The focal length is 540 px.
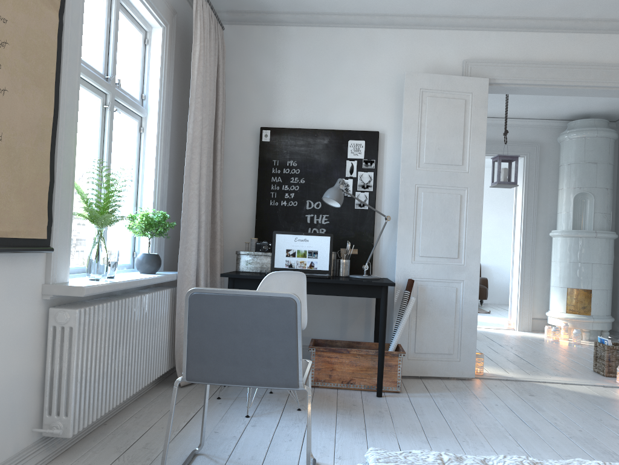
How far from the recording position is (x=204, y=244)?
3661 mm

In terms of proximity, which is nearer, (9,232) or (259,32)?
(9,232)

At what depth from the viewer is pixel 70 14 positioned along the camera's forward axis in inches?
91.5

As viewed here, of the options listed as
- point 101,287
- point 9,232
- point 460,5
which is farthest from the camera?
point 460,5

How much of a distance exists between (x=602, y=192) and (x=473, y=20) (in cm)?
352

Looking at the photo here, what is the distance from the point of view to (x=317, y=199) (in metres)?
4.26

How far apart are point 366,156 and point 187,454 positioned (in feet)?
8.67

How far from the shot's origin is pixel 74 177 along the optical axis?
95.8 inches

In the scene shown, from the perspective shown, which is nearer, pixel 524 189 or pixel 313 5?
pixel 313 5

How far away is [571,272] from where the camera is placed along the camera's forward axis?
6.60m

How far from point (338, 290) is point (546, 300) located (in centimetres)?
466

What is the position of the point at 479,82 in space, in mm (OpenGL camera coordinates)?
(1323, 1239, -4166)

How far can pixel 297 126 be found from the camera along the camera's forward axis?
4338mm

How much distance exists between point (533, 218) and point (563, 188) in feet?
1.75

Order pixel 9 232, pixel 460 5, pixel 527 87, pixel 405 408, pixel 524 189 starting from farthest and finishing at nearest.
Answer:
pixel 524 189 → pixel 527 87 → pixel 460 5 → pixel 405 408 → pixel 9 232

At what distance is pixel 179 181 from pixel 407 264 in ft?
6.03

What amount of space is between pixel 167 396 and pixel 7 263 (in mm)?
1583

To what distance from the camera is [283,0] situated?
4.07 metres

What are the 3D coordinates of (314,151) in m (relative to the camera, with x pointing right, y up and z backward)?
(0.04, 0.73, -4.27)

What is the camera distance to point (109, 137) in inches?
117

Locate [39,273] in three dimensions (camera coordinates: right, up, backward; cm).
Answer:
(-112, -13, -222)

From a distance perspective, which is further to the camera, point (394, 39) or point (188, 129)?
point (394, 39)

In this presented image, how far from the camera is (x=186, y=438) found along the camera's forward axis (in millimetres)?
2621
